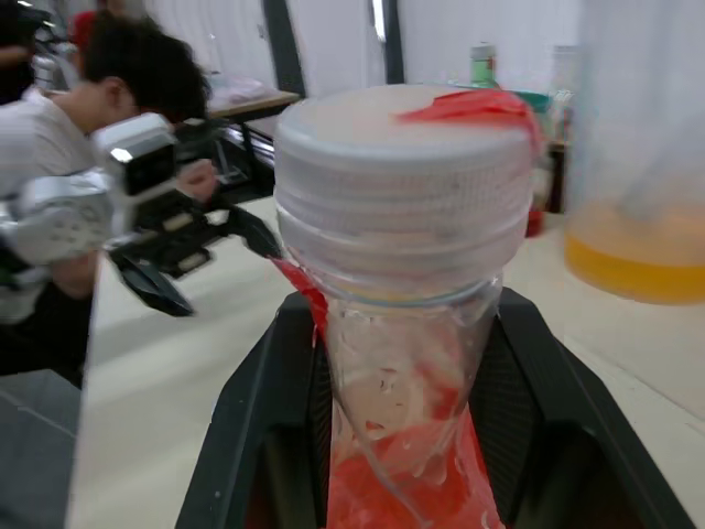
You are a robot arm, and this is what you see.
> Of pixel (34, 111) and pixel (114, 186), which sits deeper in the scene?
Pixel (34, 111) sits farther back.
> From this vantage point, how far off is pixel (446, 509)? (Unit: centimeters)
Roughly 8.8 cm.
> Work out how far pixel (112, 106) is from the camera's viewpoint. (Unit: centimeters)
I'd estimate 83.0 cm.
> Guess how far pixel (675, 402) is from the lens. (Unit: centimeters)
Roughly 30.4 cm from the viewpoint.
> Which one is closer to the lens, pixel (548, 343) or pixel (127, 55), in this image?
The nearer one is pixel (548, 343).
